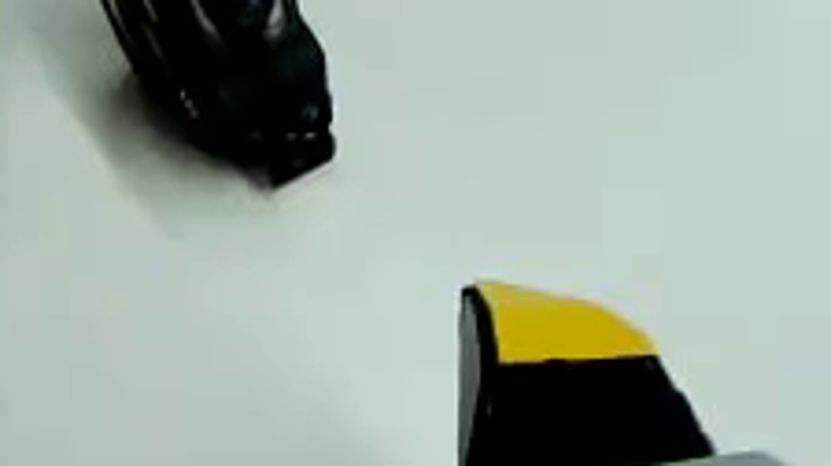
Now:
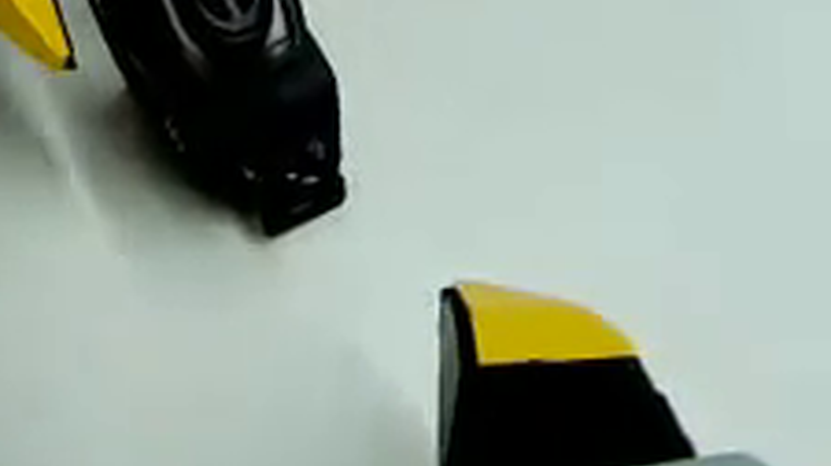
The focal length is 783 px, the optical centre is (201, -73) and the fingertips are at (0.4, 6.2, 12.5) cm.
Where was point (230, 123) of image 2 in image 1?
[239, 92]
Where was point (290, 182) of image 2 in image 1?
[290, 140]
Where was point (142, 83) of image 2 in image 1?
[154, 63]
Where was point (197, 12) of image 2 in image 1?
out of view
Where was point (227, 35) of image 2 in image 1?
[241, 17]
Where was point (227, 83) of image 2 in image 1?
[236, 58]
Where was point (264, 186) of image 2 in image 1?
[267, 145]
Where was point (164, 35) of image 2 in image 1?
[186, 19]
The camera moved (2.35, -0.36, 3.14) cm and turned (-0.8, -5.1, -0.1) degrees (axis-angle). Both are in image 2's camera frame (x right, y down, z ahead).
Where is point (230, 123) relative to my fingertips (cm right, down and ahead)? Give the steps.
Same point in image 1: (239, 92)
Lens distortion: small
Without the rotation = (239, 92) rotated by (0.8, 5.1, 0.1) degrees = (309, 82)
Parallax in x = 309 - 230 = 79 px
Pixels from centre = 309 - 201 = 108 px
Depth = (focal length * move right - pixels from centre * move ahead) / parallax = (783 * 2.35 - 108 * 3.14) / 79 = (1840.05 - 339.12) / 79 = 1500.93 / 79 = 19.0 cm
Right of the camera = (x - centre x) * depth / focal length = (230 - 201) * 19.0 / 783 = 0.7 cm
Down from the camera = (y - centre y) * depth / focal length = (123 - (-73)) * 19.0 / 783 = 4.8 cm
From the fingertips = (right, down, depth) - fingertips = (0.7, 4.8, 19.0) - (0.4, 6.2, 12.5) = (0.3, -1.4, 6.5) cm
Would closing now pinch that exact spot? no
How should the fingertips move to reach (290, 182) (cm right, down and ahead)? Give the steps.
Same point in image 1: (290, 140)
Lens distortion: small
Without the rotation = (290, 140) rotated by (0.8, 5.1, 0.1) degrees = (361, 131)
Parallax in x = 361 - 290 = 71 px
Pixels from centre = 361 - 201 = 160 px
Depth = (focal length * move right - pixels from centre * move ahead) / parallax = (783 * 2.35 - 160 * 3.14) / 71 = (1840.05 - 502.4) / 71 = 1337.65 / 71 = 18.8 cm
Right of the camera ~ 2.2 cm
Down from the camera ~ 6.4 cm
From the fingertips = (right, down, depth) - fingertips = (2.2, 6.4, 18.8) - (0.4, 6.2, 12.5) = (1.8, 0.2, 6.3) cm
Would closing now pinch that exact spot? no
